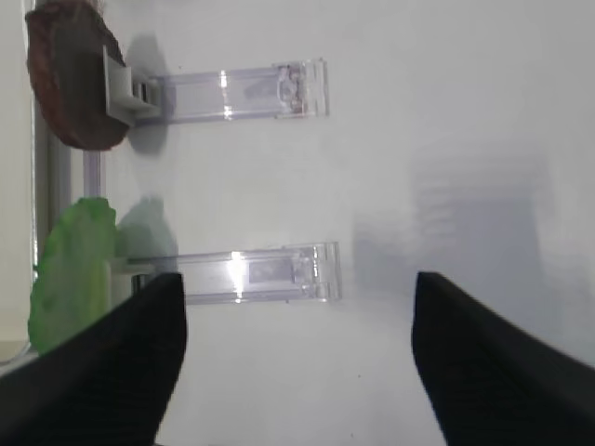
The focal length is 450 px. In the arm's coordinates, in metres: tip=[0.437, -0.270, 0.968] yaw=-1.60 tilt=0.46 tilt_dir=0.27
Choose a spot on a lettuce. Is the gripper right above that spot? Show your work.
Lettuce: at (75, 279)
Where the gripper would land: (336, 262)
Offset right in the picture ≈ -0.137 m
Offset up in the picture ≈ -0.007 m
Picture right, in the arm's axes = (cos(yaw), sin(yaw)) = (cos(-1.60), sin(-1.60)) = (-0.029, -1.000)
Picture up, in the arm's axes = (-sin(yaw), cos(yaw)) = (1.000, -0.029)
Move = offset right · picture right + offset up · picture up = -0.137 · (-0.029, -1.000) + (-0.007) · (1.000, -0.029) = (-0.003, 0.137) m
Target = tip + move = (0.437, -0.270) + (-0.003, 0.137) = (0.434, -0.133) m
Length of the move = √((-0.003)² + 0.137²) = 0.137 m
Lined up (within 0.02 m)? 0.137 ≥ 0.02, so no
